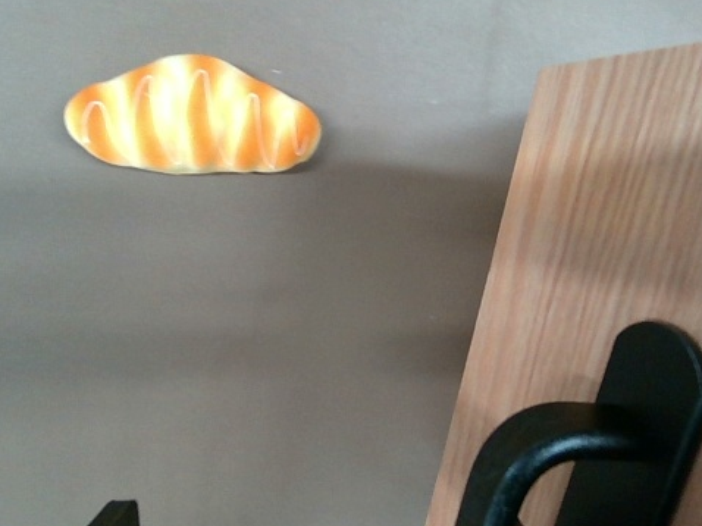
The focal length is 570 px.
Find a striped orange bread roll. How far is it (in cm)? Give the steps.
Position in the image: (194, 113)
Edges: (63, 114), (316, 114)
Span in pixels = 316 − 63 = 253 px
Actual span ≈ 13.4 cm
Depth = focal length × actual span / span in pixels = 570 × 13.4 / 253 = 30.2 cm
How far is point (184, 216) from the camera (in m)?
0.349
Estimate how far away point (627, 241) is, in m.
0.151
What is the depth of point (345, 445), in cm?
41.5
